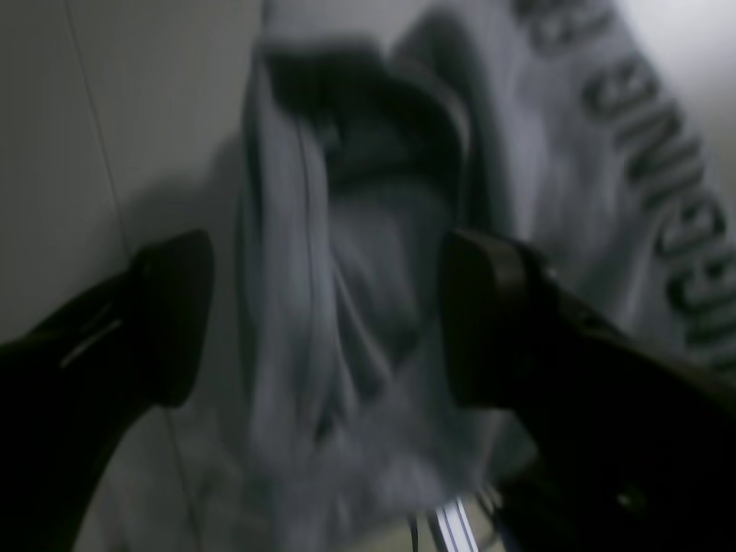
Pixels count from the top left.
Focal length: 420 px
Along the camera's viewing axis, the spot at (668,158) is 19.1 cm out.
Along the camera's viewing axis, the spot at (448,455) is 20.7 cm out.
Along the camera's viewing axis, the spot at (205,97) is 22.5 cm out.
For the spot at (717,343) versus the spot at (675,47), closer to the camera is the spot at (717,343).
